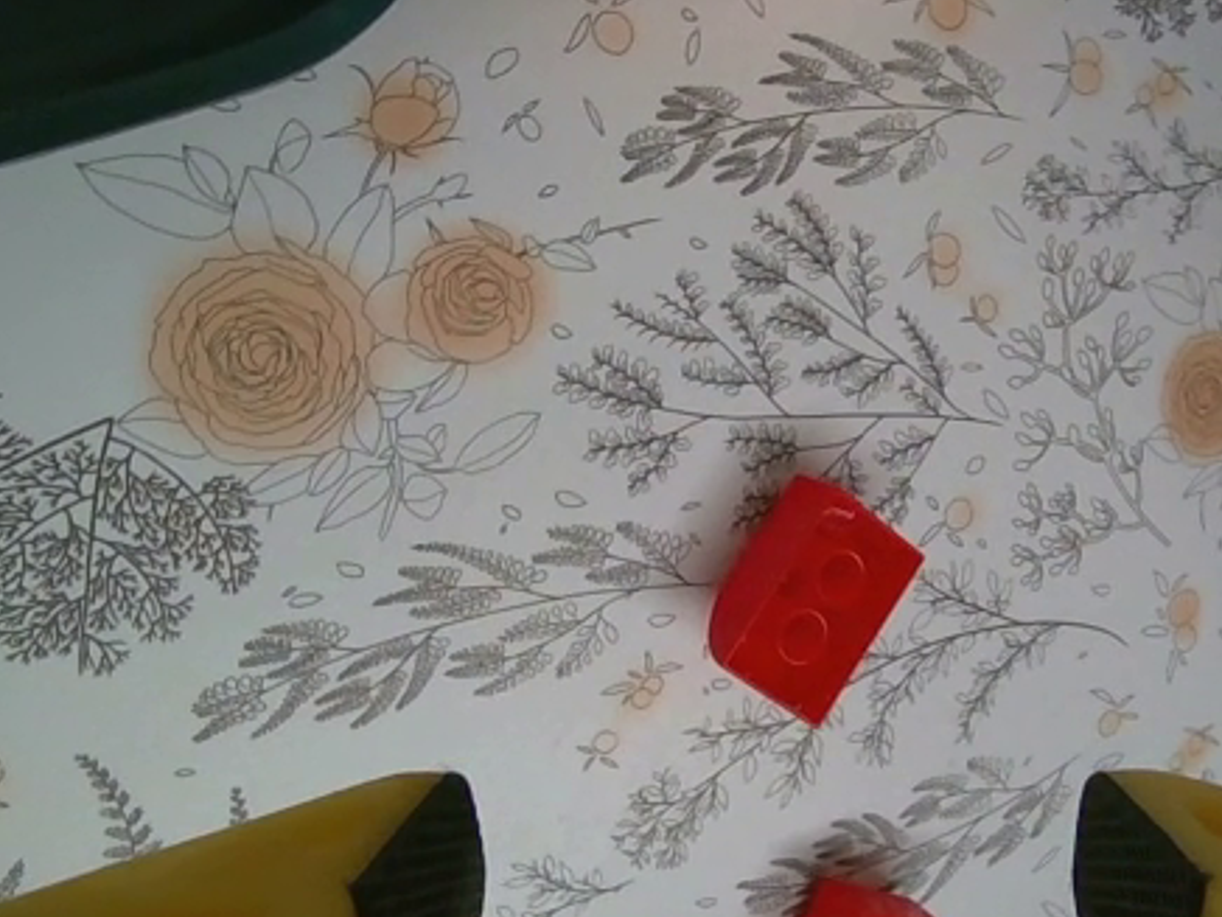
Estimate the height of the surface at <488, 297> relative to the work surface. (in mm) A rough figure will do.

Approx. 0 millimeters.

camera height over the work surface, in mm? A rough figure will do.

Approx. 231 millimeters.

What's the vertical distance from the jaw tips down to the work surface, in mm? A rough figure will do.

Approx. 153 millimeters.

